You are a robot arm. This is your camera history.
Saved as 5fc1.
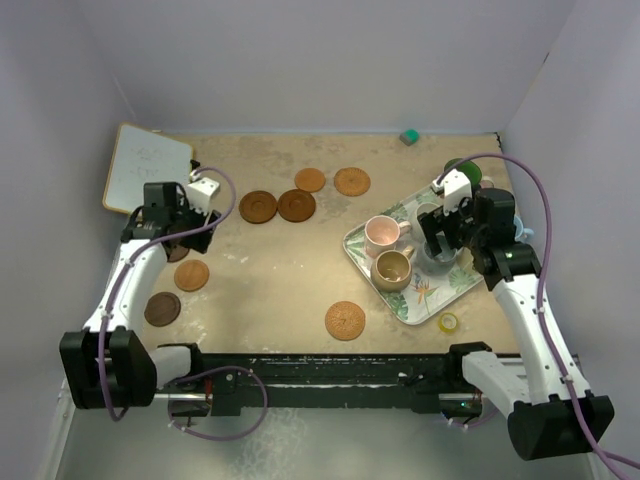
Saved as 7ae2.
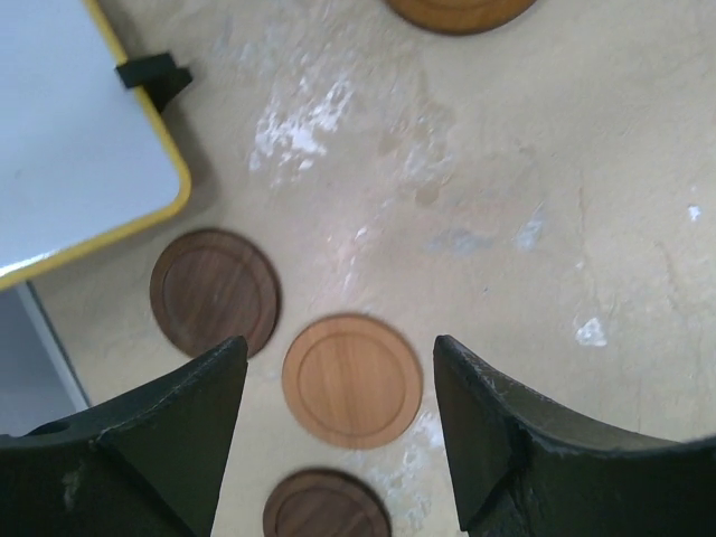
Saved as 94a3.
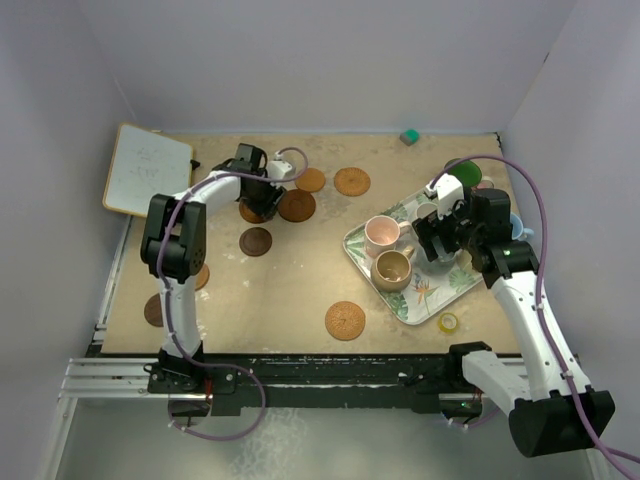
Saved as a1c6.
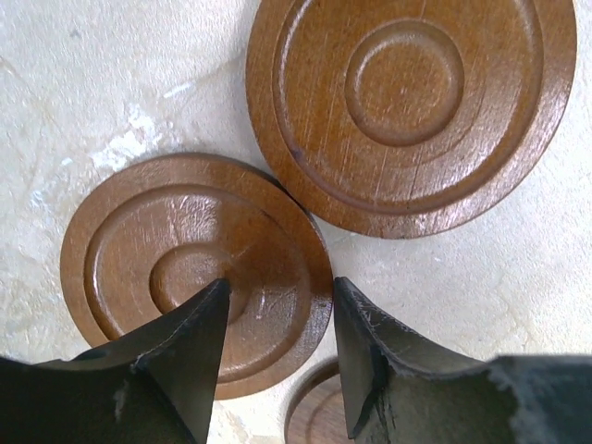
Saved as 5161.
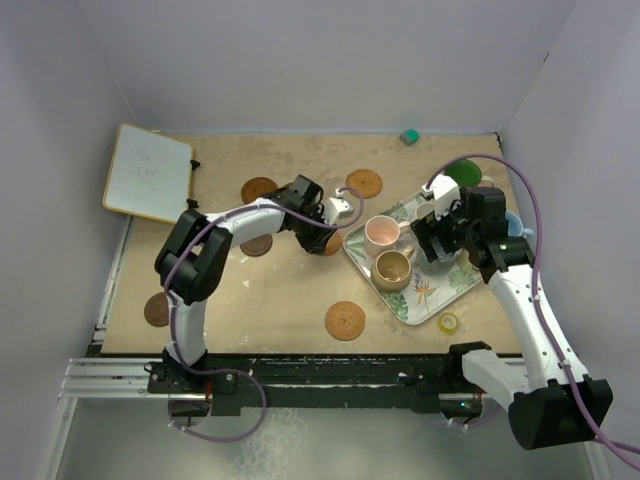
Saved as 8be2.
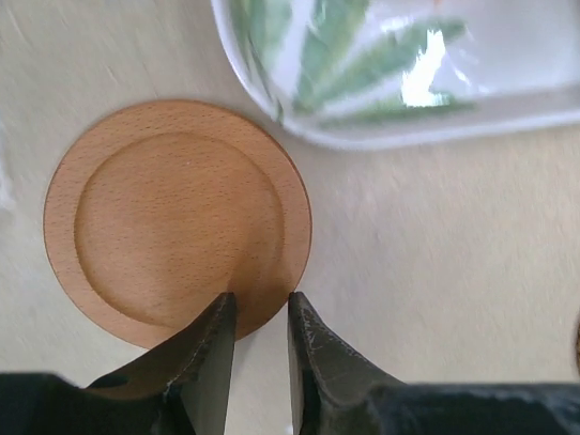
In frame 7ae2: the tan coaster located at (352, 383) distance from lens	10.9 in
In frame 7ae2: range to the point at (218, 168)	10.8 in
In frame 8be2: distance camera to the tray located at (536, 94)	6.1 in
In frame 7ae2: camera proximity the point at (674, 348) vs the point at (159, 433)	the point at (159, 433)
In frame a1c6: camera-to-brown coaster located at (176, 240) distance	5.5 in
